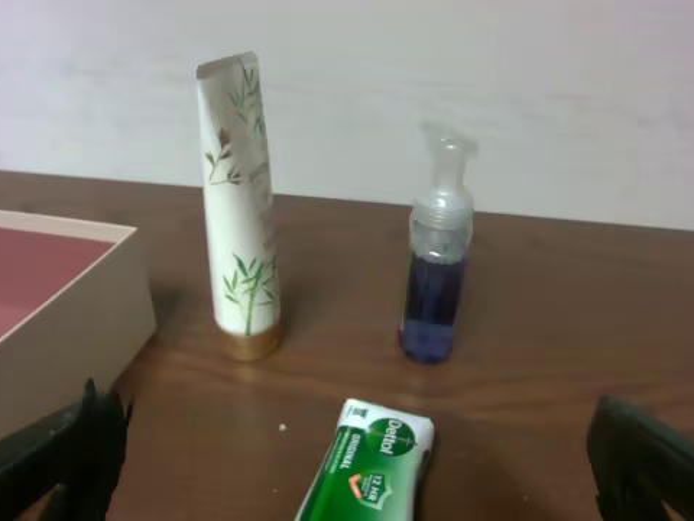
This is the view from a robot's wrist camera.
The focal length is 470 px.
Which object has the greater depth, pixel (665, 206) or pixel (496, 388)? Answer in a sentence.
Of pixel (665, 206) and pixel (496, 388), the one farther from the camera is pixel (665, 206).

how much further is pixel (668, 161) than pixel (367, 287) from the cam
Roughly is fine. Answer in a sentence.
Pixel (668, 161) sits deeper in the scene than pixel (367, 287), by 4 inches.

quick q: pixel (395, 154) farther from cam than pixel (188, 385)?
yep

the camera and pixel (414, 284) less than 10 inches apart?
nope

